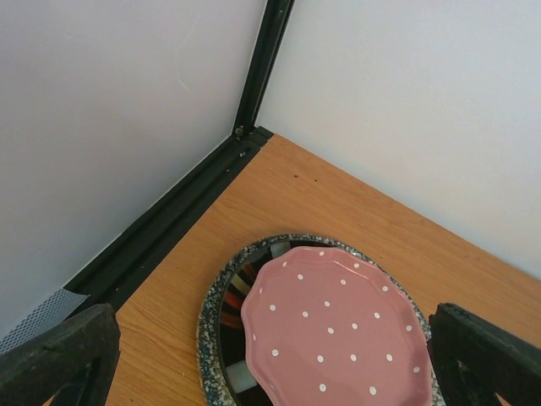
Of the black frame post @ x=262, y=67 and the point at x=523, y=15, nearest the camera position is the point at x=523, y=15.
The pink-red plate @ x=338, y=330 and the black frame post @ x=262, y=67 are 16 inches apart.
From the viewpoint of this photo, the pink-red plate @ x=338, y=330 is 13 inches away.
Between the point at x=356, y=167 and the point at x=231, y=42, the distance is 11 inches.
